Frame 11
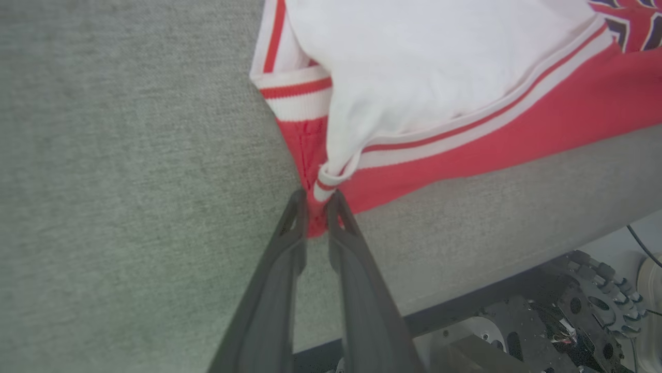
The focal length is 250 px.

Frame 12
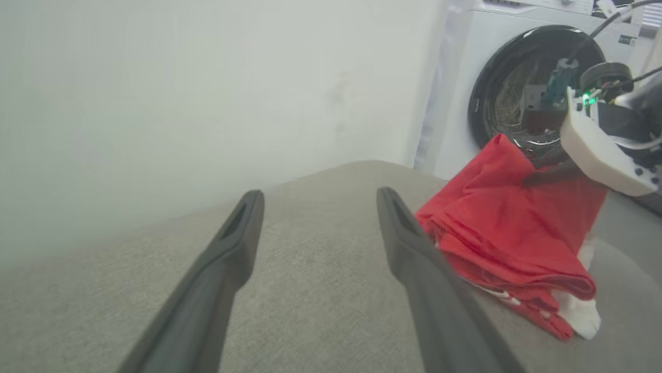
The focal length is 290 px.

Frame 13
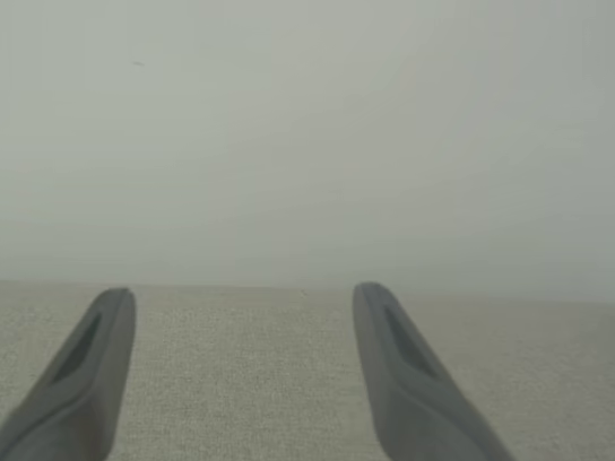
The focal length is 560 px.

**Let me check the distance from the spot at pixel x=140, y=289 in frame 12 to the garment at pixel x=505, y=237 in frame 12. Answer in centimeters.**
34.0 centimeters

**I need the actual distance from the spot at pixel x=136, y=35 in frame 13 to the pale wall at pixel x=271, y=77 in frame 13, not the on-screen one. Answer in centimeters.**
14.3 centimeters

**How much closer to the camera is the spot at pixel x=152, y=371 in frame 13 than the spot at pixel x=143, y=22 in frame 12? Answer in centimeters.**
6.3 centimeters

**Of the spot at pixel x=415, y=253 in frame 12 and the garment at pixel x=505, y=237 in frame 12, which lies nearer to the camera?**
the spot at pixel x=415, y=253 in frame 12

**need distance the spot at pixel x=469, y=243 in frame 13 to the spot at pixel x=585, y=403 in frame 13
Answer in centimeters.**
35.0 centimeters

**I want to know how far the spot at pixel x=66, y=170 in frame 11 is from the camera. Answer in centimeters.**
8.3 centimeters

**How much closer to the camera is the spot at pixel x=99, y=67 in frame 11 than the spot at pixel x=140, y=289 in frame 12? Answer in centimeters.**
15.8 centimeters

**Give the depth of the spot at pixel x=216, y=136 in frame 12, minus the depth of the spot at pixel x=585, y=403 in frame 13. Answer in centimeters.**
18.2 centimeters

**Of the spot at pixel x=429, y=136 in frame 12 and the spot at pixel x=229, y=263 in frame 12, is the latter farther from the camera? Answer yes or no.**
no

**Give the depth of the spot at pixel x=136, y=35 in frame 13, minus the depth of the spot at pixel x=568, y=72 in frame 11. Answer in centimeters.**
43.6 centimeters

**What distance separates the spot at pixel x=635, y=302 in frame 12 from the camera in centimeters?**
30.4 centimeters

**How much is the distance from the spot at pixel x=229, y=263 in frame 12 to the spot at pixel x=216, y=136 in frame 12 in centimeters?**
51.9 centimeters

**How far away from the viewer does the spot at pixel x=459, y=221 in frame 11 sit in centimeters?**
13.0 centimeters

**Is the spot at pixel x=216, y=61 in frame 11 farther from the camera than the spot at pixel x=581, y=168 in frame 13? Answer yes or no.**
no

